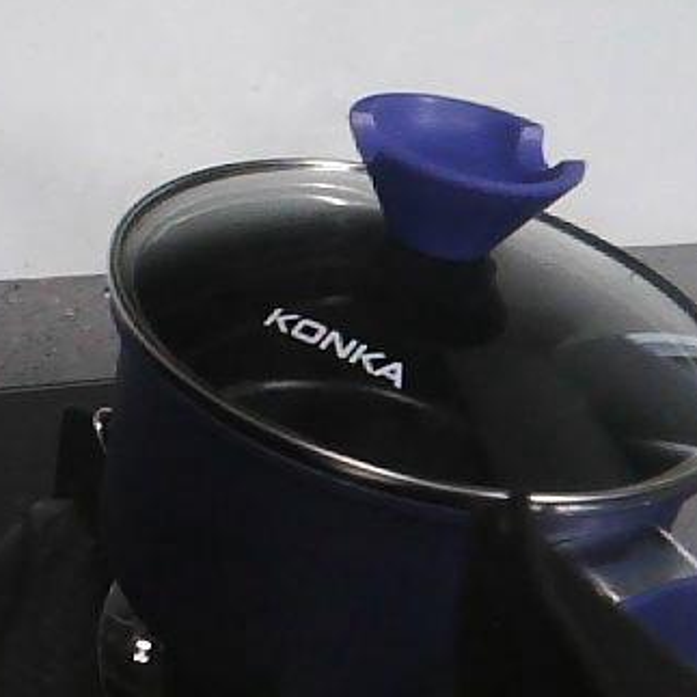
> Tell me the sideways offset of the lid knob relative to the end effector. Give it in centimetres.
4.8 cm to the right to line up with the lid knob.
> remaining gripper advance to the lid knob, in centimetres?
13.1 cm or so.
